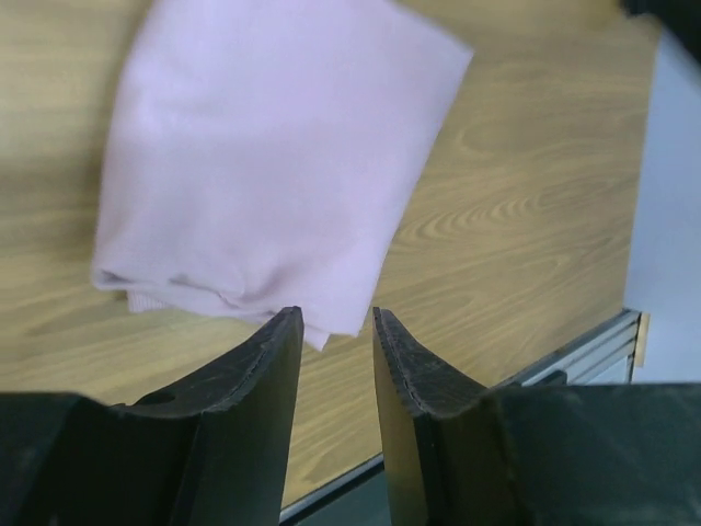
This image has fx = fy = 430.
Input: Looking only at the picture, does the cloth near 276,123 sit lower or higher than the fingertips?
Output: higher
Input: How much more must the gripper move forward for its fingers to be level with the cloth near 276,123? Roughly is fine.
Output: 14 cm
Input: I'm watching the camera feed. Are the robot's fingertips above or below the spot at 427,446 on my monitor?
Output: above
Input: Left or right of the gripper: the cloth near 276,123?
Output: left
